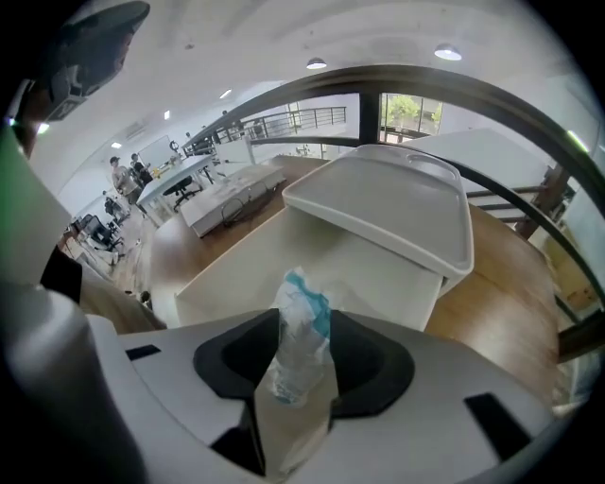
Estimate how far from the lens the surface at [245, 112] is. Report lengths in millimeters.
618 millimeters
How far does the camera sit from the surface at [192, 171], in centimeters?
105.3 centimeters
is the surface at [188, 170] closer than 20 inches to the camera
No
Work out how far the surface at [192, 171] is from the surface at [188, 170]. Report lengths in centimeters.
3.8 centimeters
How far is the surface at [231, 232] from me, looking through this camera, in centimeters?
28.1 centimeters
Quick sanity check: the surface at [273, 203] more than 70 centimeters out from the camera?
No
